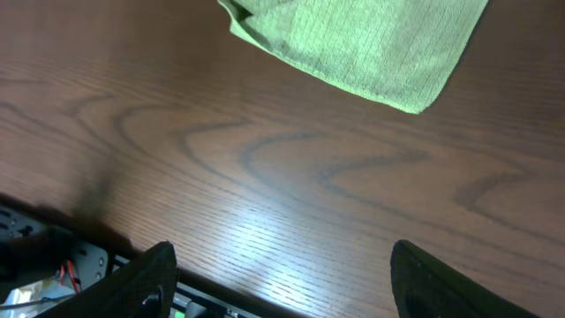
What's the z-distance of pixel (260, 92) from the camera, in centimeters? 34.1 centimeters
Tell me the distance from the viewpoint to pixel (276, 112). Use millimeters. 334 millimeters
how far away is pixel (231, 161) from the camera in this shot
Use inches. 13.8 inches
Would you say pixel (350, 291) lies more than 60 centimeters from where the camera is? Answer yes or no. No
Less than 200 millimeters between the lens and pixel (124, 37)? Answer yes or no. No
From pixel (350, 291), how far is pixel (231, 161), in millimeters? 196 millimeters
